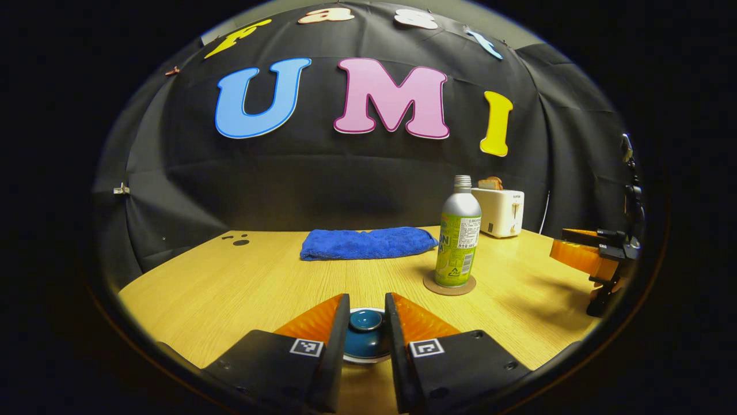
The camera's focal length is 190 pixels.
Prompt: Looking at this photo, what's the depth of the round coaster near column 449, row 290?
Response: ~24.1 centimeters

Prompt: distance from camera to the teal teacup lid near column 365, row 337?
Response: ~10.0 centimeters

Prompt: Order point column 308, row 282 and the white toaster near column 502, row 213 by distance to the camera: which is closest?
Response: point column 308, row 282

